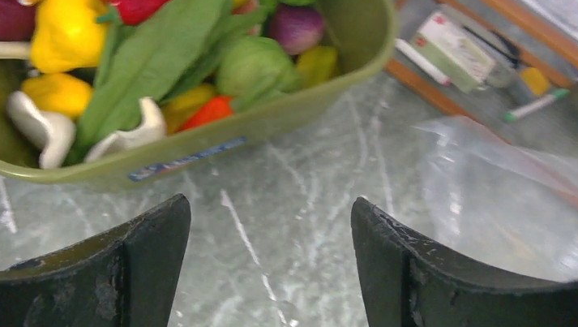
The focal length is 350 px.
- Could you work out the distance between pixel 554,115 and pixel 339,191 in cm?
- 37.2 cm
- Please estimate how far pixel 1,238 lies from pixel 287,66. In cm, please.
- 35.9 cm
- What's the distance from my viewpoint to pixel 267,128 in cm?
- 36.8 cm
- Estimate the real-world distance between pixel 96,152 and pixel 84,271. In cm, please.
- 26.1 cm
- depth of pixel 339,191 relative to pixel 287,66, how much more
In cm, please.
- 9.4 cm
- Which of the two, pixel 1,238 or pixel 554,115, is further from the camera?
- pixel 554,115
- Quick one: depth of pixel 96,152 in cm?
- 29.9 cm
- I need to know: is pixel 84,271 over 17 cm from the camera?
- nope
